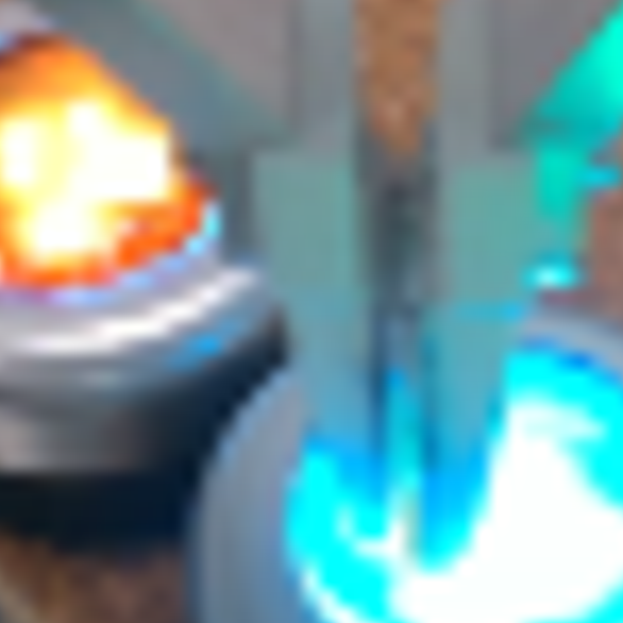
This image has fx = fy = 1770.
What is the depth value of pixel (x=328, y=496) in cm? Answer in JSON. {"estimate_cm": 18.7}
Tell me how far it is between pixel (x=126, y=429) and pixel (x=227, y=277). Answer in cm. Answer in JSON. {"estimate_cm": 2.3}
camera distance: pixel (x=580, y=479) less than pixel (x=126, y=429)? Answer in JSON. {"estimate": true}
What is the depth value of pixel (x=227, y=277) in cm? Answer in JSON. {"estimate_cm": 21.8}
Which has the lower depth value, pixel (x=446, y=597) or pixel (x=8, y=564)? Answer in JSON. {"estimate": "pixel (x=446, y=597)"}
